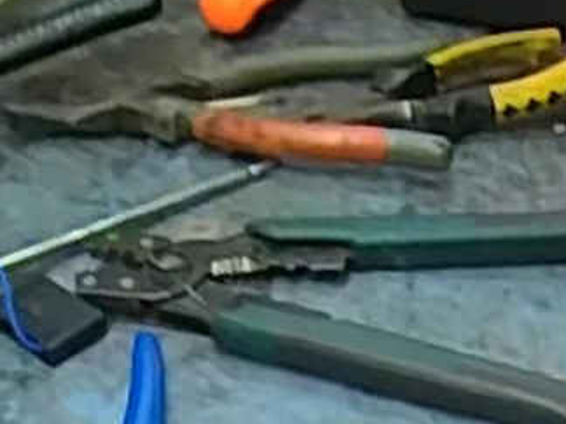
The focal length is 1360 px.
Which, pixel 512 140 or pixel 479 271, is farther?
pixel 512 140

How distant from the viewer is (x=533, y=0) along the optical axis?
645 mm

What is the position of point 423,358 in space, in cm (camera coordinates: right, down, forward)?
(4.6, 4.8, 44.5)

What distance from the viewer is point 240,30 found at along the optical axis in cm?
66.7

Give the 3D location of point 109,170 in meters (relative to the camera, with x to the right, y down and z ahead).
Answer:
(-0.073, -0.017, 0.573)

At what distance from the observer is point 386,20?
70.0cm

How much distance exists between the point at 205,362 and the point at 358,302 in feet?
0.20

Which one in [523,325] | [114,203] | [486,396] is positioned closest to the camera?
[486,396]

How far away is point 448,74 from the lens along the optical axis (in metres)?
0.61

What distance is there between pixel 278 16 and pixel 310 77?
76 mm

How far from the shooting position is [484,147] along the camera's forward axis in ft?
1.89

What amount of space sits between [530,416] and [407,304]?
74 millimetres

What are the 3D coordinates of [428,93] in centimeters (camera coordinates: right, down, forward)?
(6.4, -5.2, 59.9)

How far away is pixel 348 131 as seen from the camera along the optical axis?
54.8 centimetres

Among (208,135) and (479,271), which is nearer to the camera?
(479,271)

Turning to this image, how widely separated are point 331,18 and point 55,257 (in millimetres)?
243

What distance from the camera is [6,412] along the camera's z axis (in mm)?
450

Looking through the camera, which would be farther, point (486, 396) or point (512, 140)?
point (512, 140)

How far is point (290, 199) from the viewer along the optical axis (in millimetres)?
555

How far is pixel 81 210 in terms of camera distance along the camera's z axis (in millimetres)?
551

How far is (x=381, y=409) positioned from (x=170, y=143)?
0.611ft

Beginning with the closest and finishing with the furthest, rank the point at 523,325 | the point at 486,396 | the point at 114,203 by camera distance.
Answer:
1. the point at 486,396
2. the point at 523,325
3. the point at 114,203

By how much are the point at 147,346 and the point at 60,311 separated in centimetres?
3.6
